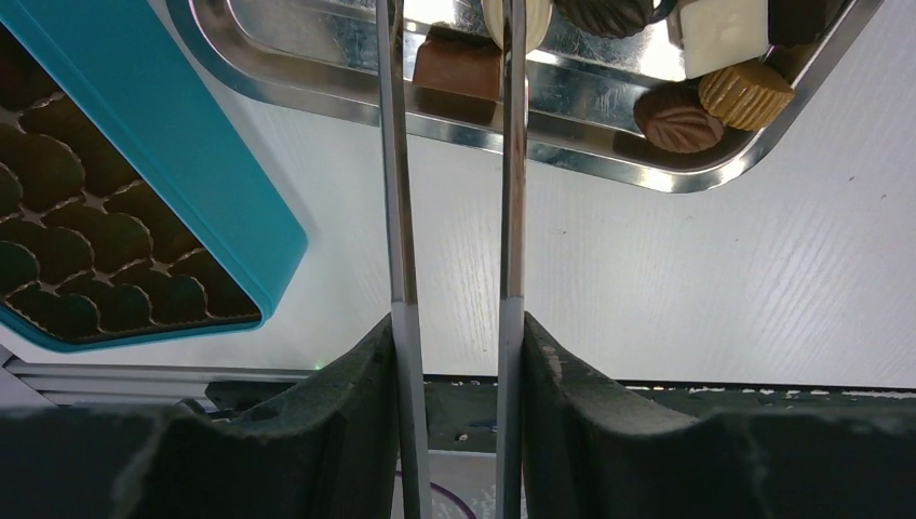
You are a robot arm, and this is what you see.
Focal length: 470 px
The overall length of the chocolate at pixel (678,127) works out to 3.3 cm.
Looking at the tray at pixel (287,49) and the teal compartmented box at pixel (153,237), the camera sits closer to the tray.
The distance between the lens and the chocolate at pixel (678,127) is 19.1 cm.
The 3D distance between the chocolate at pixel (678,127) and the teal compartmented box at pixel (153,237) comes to 25.4 cm.
